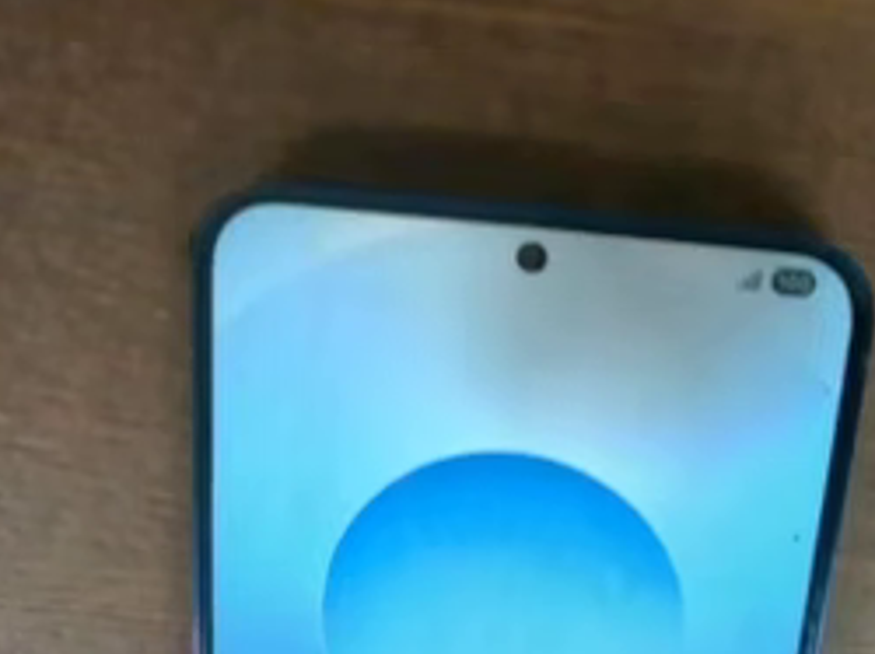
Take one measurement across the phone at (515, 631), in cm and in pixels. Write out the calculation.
Real size ≈ 7.6 cm
Endpoints: (201, 631), (817, 631)
Size in the image = 817 − 201 = 616 px
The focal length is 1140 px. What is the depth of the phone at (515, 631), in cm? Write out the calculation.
Distance from the camera = focal length × real size ÷ size in the image = 1140 × 7.6 ÷ 616 = 14.1 cm
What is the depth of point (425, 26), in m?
0.128
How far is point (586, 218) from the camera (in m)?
0.127
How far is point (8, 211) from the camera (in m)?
0.136
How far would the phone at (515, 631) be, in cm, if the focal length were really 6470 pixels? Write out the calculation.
Distance from the camera = focal length × real size ÷ size in the image = 6470 × 7.6 ÷ 616 = 79.8 cm
